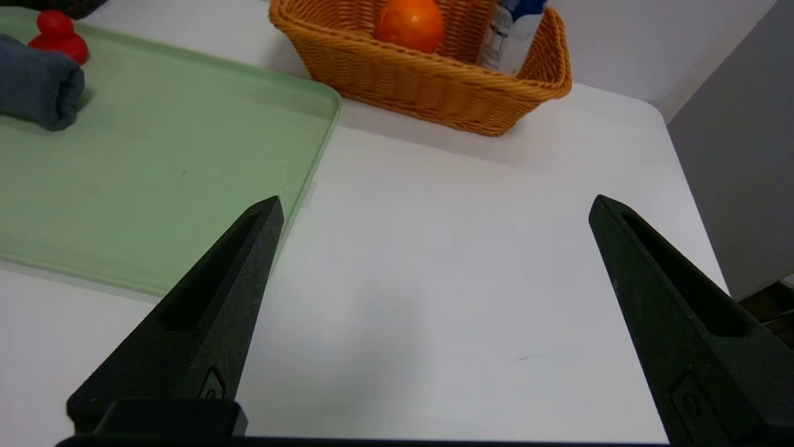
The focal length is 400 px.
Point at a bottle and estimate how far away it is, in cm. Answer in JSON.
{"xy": [508, 44], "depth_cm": 40.3}
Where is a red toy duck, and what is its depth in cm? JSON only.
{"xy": [59, 39], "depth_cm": 38.1}
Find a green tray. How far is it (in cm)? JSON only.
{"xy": [194, 140], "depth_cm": 36.8}
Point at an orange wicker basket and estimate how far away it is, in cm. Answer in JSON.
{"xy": [434, 87], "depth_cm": 39.3}
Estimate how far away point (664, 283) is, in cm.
8.5
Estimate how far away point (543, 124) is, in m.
0.479
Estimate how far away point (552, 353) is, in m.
0.306
